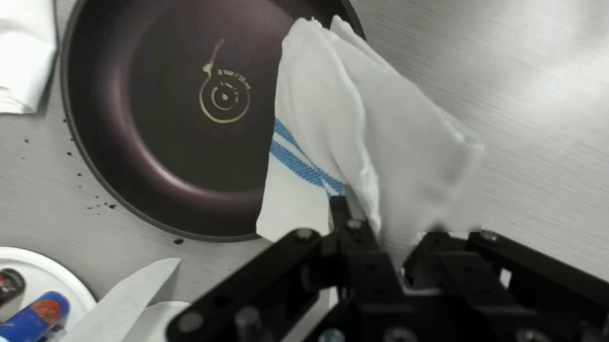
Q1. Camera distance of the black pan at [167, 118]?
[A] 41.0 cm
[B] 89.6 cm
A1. A

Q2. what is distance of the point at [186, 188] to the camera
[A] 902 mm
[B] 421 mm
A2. B

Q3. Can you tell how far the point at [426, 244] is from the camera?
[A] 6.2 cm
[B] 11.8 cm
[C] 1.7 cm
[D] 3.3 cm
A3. B

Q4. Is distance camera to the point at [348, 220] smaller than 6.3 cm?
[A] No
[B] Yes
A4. A

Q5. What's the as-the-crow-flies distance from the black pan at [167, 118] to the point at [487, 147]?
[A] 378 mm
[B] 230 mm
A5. A

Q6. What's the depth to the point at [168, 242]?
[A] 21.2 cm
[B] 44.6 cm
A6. B

